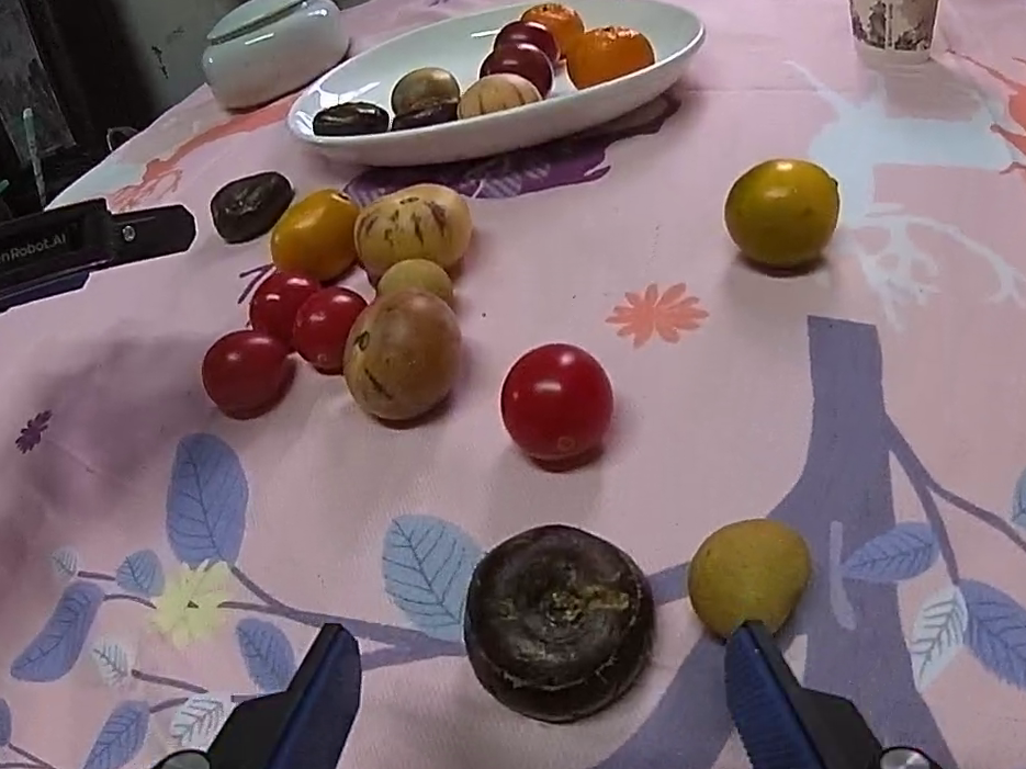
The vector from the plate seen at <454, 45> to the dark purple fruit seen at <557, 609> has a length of 45 centimeters.
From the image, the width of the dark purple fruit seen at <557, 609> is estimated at 4 centimeters.
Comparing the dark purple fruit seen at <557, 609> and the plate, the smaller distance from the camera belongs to the dark purple fruit.
